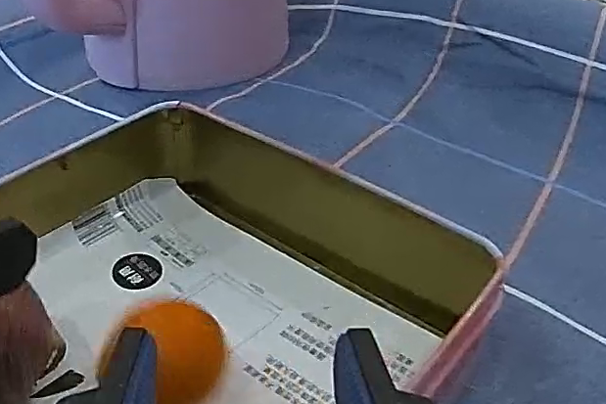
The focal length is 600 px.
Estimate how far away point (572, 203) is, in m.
0.254
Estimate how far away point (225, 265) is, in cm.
22.7
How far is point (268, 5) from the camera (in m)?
0.360
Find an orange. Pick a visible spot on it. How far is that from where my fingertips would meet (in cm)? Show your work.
Where the fingertips would meet: at (245, 354), depth ≈ 12.9 cm
Orange: at (187, 338), depth ≈ 17.0 cm
Ahead = object depth − fingertip depth = 17.0 − 12.9 = 4.1 cm
Right of the fingertips ≈ -1.6 cm
Down from the fingertips ≈ 0.7 cm
Straight-line distance = √(ahead² + right² + down²) = √(4.1² + (-1.6)² + 0.7²) = 4.5 cm
